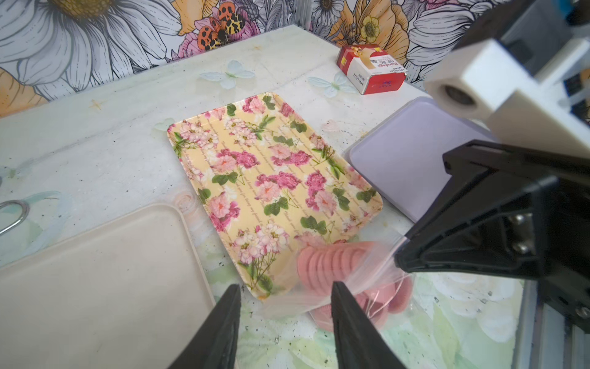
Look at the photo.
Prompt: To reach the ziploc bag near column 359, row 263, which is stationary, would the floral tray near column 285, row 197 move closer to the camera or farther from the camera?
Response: closer

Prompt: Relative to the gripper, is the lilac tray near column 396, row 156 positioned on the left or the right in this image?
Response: right

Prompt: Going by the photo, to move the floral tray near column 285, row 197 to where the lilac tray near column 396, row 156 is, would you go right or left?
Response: right

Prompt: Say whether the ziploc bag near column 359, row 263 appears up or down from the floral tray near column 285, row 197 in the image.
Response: down

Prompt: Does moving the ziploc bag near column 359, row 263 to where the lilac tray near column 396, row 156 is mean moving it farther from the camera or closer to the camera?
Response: farther

